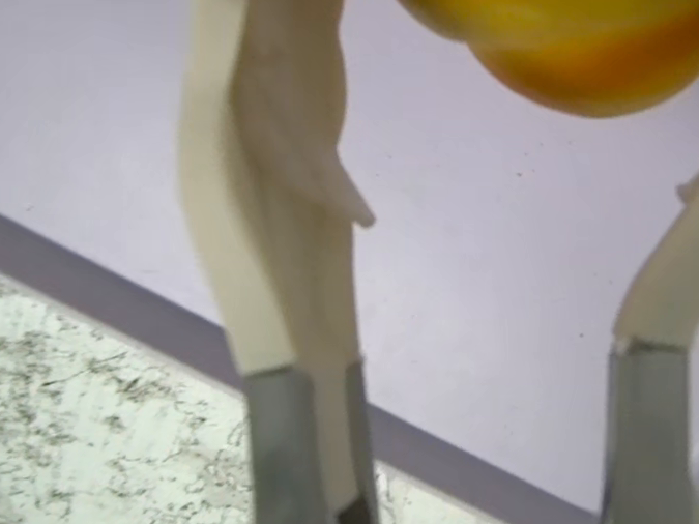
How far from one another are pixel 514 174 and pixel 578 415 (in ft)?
0.249

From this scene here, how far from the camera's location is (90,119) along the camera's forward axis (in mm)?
207

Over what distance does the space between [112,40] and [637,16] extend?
0.515ft

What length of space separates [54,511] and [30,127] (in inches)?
4.93

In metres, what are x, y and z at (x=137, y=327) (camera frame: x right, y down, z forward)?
(-0.058, 0.016, 0.220)

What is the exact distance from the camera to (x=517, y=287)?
0.198 metres

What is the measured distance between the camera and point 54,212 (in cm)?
22.1

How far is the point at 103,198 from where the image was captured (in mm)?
215

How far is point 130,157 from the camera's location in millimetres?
208

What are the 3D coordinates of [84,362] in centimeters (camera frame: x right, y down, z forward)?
(-7.8, 2.7, 24.2)

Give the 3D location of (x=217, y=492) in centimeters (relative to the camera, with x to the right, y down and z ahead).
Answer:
(-4.0, 6.9, 25.2)

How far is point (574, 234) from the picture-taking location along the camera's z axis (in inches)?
7.42

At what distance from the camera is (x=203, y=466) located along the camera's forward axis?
249 millimetres

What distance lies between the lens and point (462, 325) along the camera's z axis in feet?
0.678

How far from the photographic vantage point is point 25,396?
25.1 centimetres
